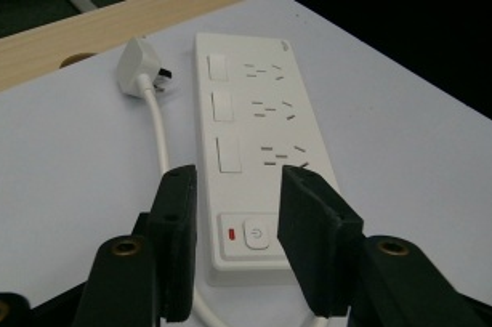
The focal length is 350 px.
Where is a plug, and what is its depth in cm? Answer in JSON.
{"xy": [138, 69], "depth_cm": 24.7}
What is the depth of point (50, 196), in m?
0.216
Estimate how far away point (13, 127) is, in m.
0.243
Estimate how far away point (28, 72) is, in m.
0.280
